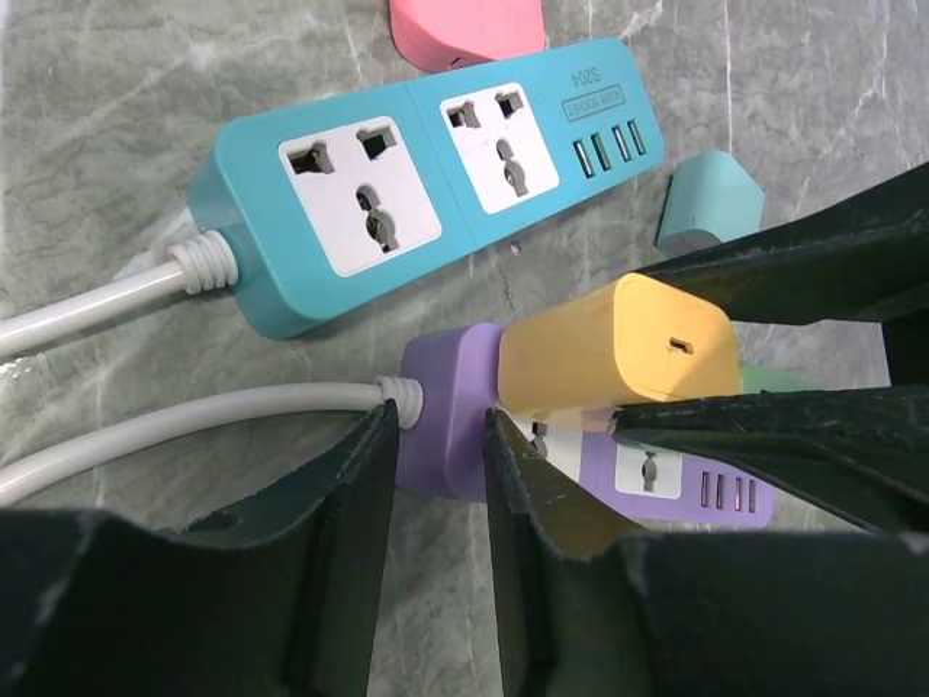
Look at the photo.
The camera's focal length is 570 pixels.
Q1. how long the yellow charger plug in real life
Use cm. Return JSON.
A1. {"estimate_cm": 5.7}

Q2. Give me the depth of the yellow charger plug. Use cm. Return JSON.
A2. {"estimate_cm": 11.9}

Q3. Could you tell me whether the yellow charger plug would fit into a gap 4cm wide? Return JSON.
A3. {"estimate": true}

